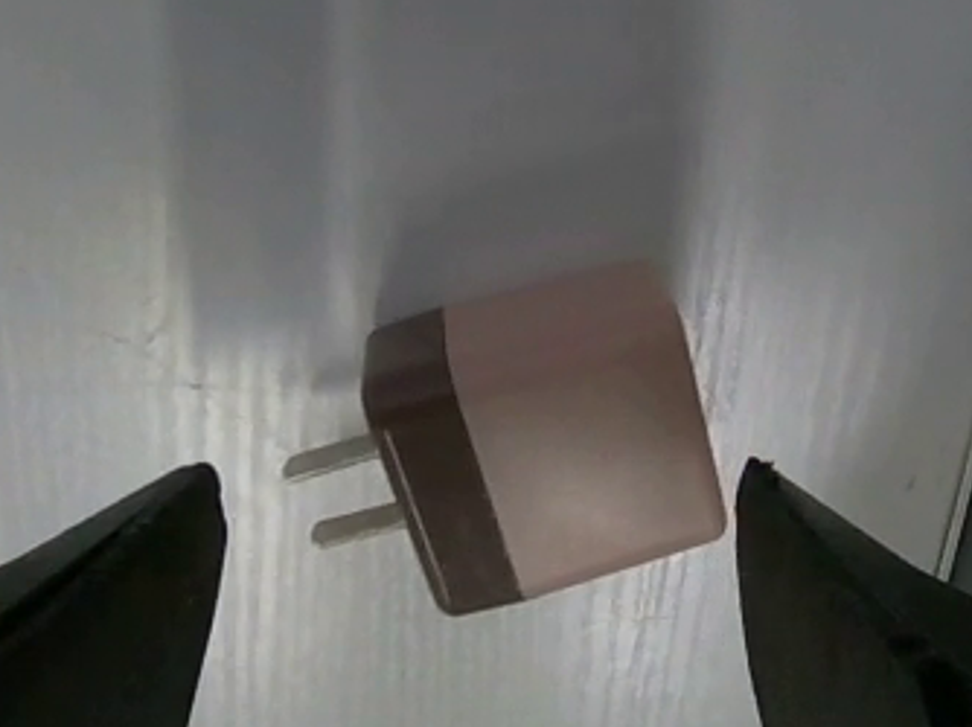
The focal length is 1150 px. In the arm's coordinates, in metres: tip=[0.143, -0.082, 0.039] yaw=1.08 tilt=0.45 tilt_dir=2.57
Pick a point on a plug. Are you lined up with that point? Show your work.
Plug: pixel (563, 434)
Where the gripper would land: (474, 465)
Gap right in the image ~ 0.012 m
Gap up in the image ~ 0.004 m
Image right, in the arm's axes = (cos(yaw), sin(yaw)) = (cos(1.08), sin(1.08)) = (0.471, 0.882)
Image up, in the arm's axes = (-sin(yaw), cos(yaw)) = (-0.882, 0.471)
Move = gap right * image right + gap up * image up = 0.012 * (0.471, 0.882) + 0.004 * (-0.882, 0.471) = (0.002, 0.012) m
New position = tip + move = (0.143, -0.082) + (0.002, 0.012) = (0.145, -0.070) m
Distance to move = sqrt(0.002**2 + 0.012**2) = 0.012 m
Lined up (within 0.02 m)? 0.012 < 0.02, so yes
